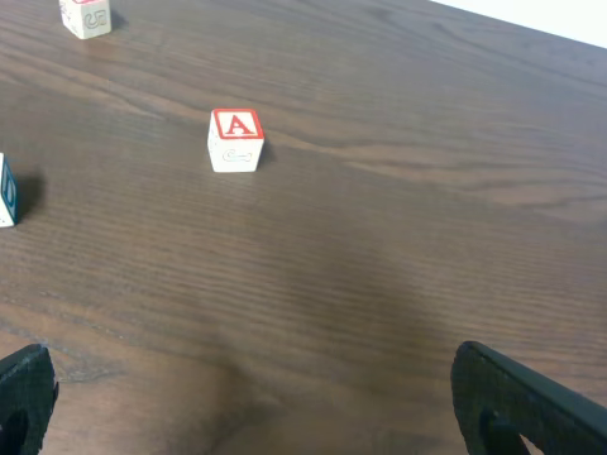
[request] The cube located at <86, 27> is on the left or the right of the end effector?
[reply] Left
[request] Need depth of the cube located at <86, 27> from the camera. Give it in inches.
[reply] 13.1 in
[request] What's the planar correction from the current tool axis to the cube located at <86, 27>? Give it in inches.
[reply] Left by 5.2 in, up by 3.2 in
